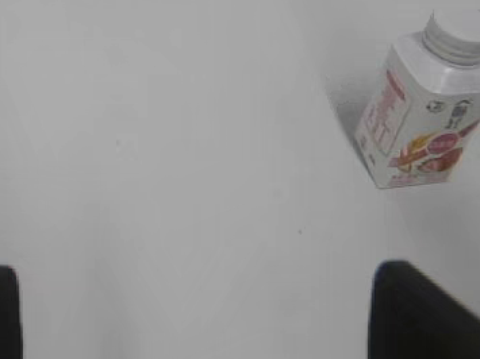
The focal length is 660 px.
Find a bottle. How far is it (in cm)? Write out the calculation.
Position in the image: (427, 118)
Edge pixels: (382, 80), (476, 127)
Size in the image = sqrt((476 - 382)^2 + (127 - 80)^2) = 105 px
Actual size: about 6.4 cm
Depth = focal length * actual size / size in the image = 660 * 6.4 / 105 = 40.2 cm
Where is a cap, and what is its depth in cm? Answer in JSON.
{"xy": [461, 35], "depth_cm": 38.2}
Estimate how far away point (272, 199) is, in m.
0.443
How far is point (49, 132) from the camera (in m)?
0.473
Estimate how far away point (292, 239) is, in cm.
42.2
